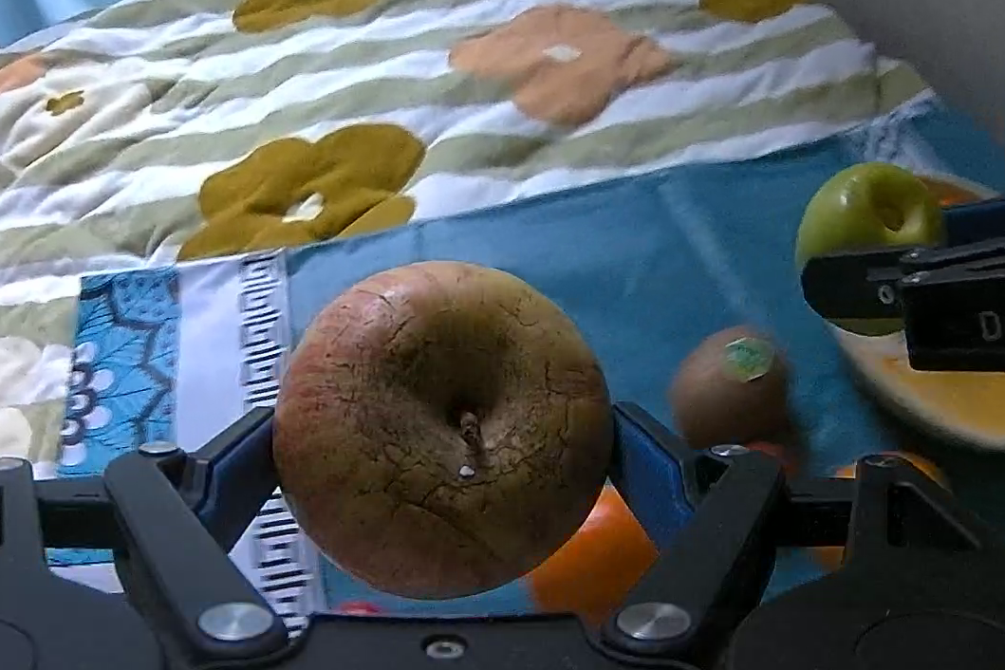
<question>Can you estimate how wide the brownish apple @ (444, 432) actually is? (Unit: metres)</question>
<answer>It's about 0.063 metres across.</answer>
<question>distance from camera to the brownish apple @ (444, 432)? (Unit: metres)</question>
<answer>Around 0.121 metres.</answer>
